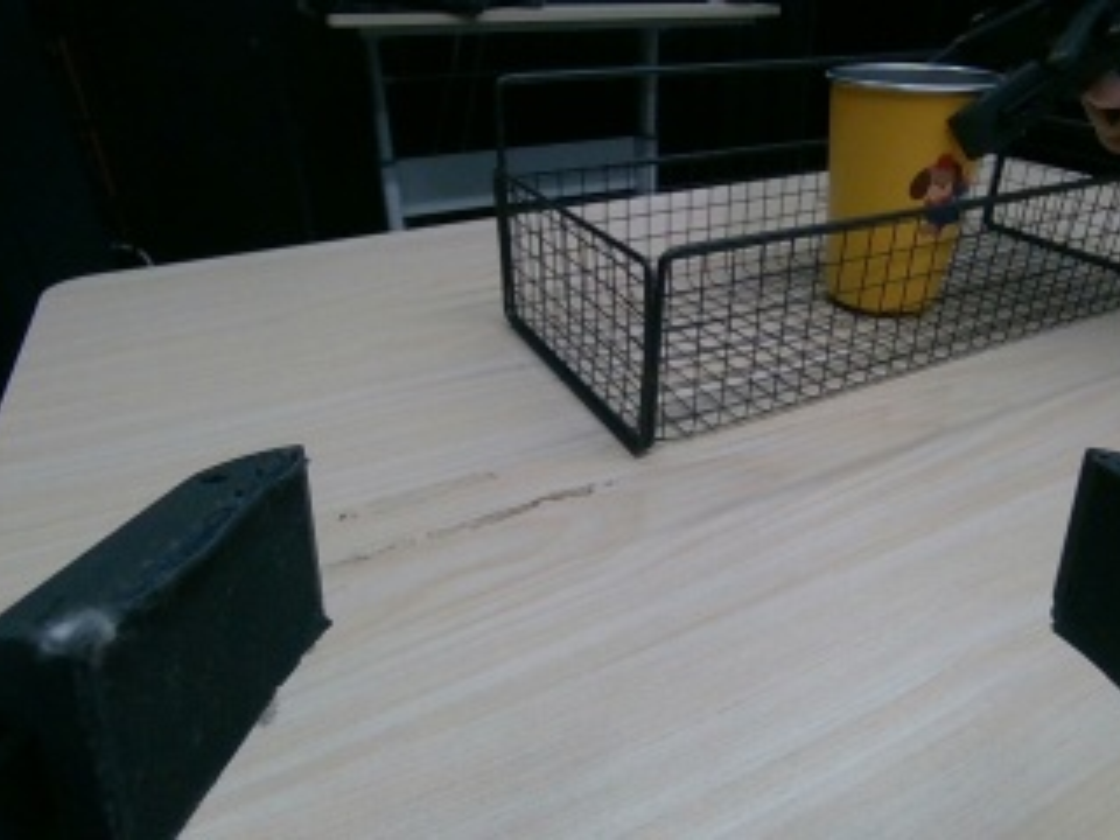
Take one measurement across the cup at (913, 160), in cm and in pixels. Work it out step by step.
True size: about 13.1 cm
Edges: (913, 64), (913, 313)
Apparent size = 313 - 64 = 249 px
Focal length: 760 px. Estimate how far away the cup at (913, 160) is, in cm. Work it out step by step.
Distance from the camera = focal length * true size / apparent size = 760 * 13.1 / 249 = 40.0 cm
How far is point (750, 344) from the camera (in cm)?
37.7
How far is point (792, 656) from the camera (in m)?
0.21
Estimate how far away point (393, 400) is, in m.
0.33
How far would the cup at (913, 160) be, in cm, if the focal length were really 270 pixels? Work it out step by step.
Distance from the camera = focal length * true size / apparent size = 270 * 13.1 / 249 = 14.2 cm
